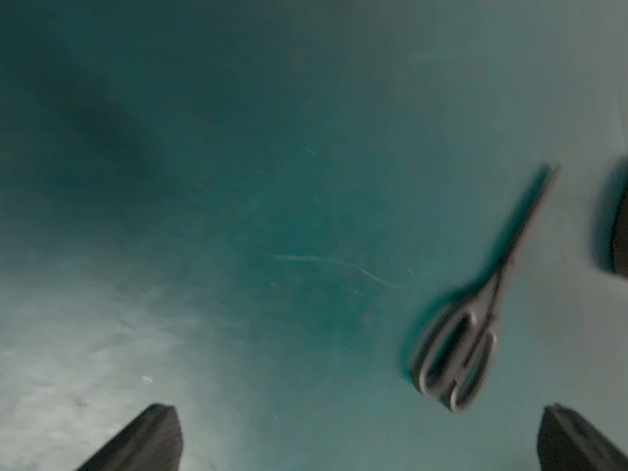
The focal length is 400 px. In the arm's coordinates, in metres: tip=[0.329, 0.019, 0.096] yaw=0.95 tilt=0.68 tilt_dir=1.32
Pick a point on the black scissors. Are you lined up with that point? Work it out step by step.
Black scissors: pixel (496, 294)
Where the gripper would land if lowered straight down: (233, 293)
Offset right in the image ≈ 0.170 m
Offset up in the image ≈ -0.047 m
Image right, in the arm's axes = (cos(yaw), sin(yaw)) = (cos(0.95), sin(0.95)) = (0.582, 0.813)
Image up, in the arm's axes = (-sin(yaw), cos(yaw)) = (-0.813, 0.582)
Move = offset right * image right + offset up * image up = 0.170 * (0.582, 0.813) + (-0.047) * (-0.813, 0.582) = (0.137, 0.111) m
Goal = tip + move = (0.329, 0.019) + (0.137, 0.111) = (0.466, 0.130) m
Distance to move = sqrt(0.137^2 + 0.111^2) = 0.176 m
Lined up (within 0.02 m)? 0.176 >= 0.02, so no
